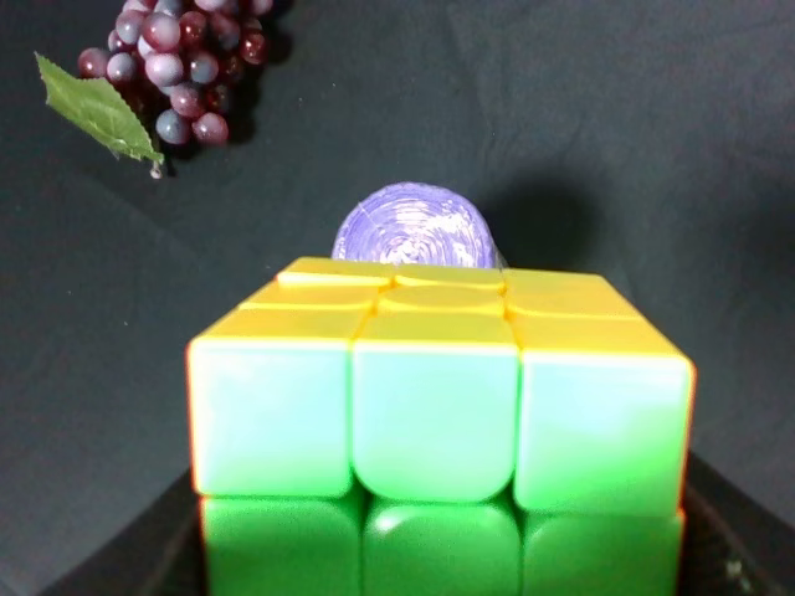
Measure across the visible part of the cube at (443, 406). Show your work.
True span ≈ 1.8 cm
Edge pixels: (353, 403), (516, 410)
Span in the image = sqrt((516 - 353)^2 + (410 - 403)^2) = 163 px
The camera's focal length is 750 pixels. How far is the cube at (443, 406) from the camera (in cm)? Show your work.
Depth = focal length * true span / span in the image = 750 * 1.8 / 163 = 8.3 cm
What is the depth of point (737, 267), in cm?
36.6
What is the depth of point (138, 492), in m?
0.41
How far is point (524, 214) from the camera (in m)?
0.39
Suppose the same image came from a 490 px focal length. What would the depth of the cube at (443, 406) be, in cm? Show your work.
Depth = focal length * true span / span in the image = 490 * 1.8 / 163 = 5.4 cm
